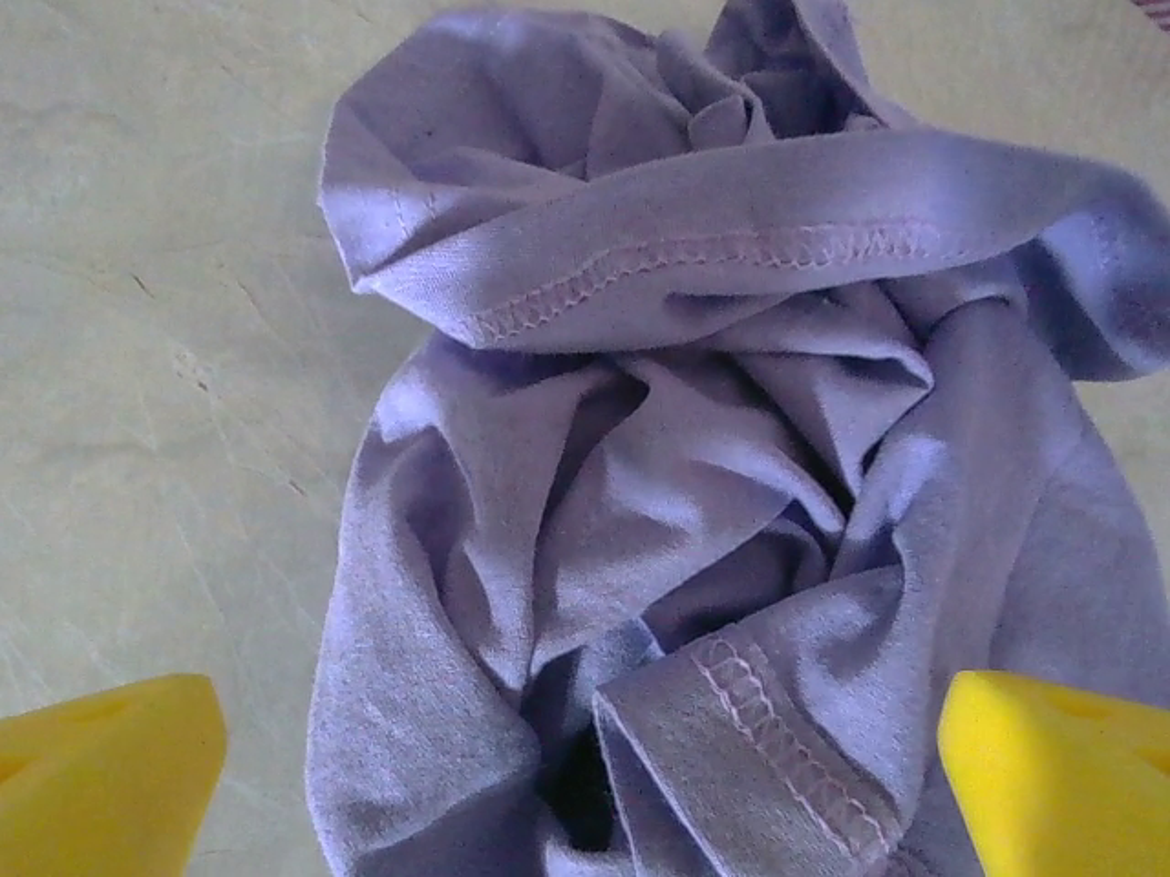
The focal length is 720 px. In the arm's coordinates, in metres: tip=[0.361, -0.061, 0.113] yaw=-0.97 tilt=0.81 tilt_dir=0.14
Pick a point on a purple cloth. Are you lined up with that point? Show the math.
Purple cloth: pixel (737, 461)
Where the gripper would land if lowered vertically: (521, 697)
Error right in the image ≈ 0.033 m
Error up in the image ≈ 0.037 m
Image right, in the arm's axes = (cos(yaw), sin(yaw)) = (cos(-0.97), sin(-0.97)) = (0.565, -0.825)
Image up, in the arm's axes = (-sin(yaw), cos(yaw)) = (0.825, 0.565)
Move = error right * image right + error up * image up = 0.033 * (0.565, -0.825) + 0.037 * (0.825, 0.565) = (0.049, -0.006) m
Target = tip + move = (0.361, -0.061) + (0.049, -0.006) = (0.410, -0.067) m
Distance to move = sqrt(0.049^2 + (-0.006)^2) = 0.049 m
Lined up (within 0.02 m)? 0.049 >= 0.02, so no
